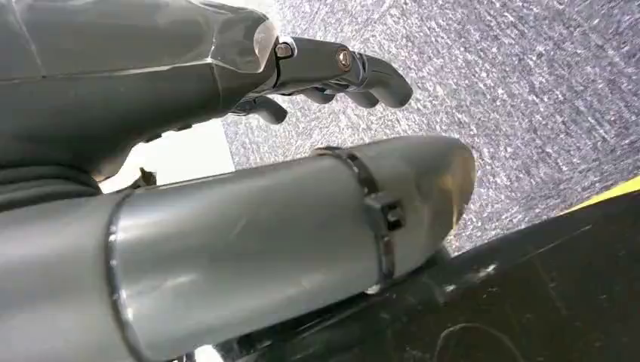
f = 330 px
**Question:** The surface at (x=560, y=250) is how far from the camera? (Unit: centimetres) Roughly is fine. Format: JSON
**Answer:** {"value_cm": 8}

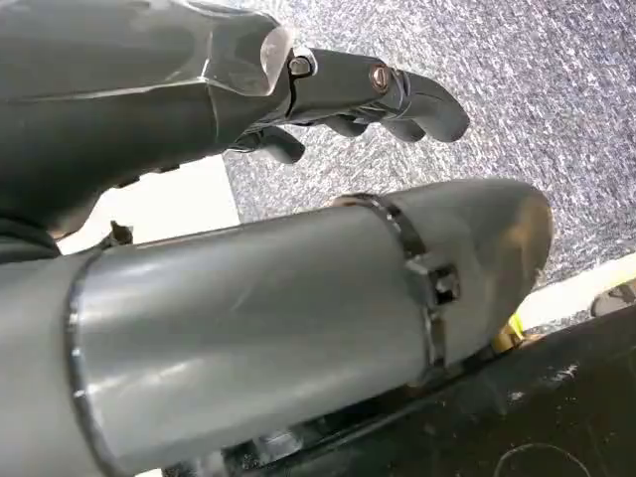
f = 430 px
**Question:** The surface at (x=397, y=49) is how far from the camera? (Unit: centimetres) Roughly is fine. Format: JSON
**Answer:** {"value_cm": 74}

